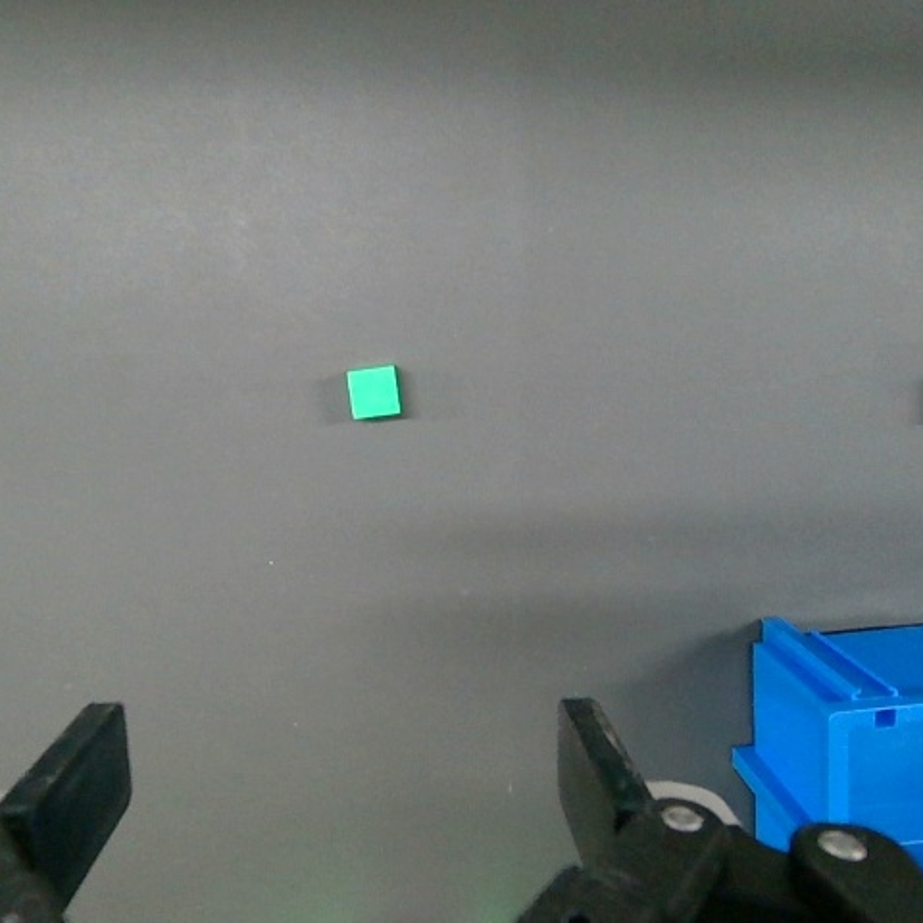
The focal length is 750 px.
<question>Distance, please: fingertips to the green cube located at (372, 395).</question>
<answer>Roughly 41.5 centimetres.</answer>
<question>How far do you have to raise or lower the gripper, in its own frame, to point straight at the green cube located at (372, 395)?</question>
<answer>Up: 8.3 centimetres.</answer>
